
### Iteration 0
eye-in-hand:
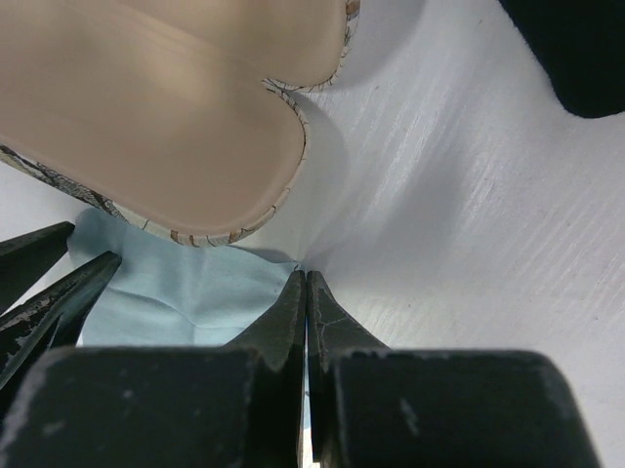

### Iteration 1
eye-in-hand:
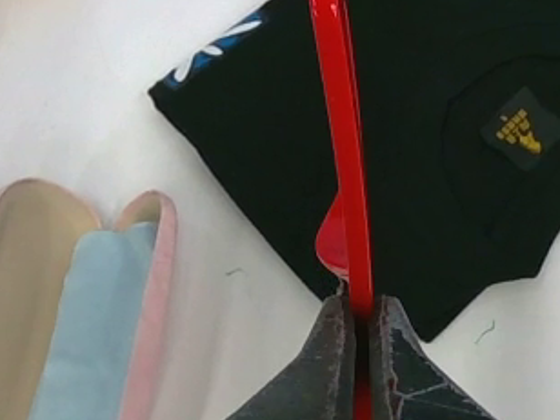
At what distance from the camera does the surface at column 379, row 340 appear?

About 11 centimetres

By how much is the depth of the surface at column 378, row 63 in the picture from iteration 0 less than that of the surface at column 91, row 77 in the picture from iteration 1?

32 centimetres

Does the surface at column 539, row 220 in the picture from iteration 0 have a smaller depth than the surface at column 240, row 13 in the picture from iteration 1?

Yes

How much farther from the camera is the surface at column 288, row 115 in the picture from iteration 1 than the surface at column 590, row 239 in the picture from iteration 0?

27 centimetres

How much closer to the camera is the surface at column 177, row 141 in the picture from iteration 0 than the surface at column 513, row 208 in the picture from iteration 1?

27 centimetres

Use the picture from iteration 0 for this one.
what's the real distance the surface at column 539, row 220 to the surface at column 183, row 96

About 12 centimetres

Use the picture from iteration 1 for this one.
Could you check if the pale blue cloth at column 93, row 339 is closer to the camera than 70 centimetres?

Yes

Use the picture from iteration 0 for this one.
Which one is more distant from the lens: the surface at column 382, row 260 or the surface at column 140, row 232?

The surface at column 140, row 232

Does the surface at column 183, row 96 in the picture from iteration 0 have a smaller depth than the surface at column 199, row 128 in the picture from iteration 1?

Yes

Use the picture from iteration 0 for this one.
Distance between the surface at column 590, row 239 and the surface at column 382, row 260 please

About 7 centimetres

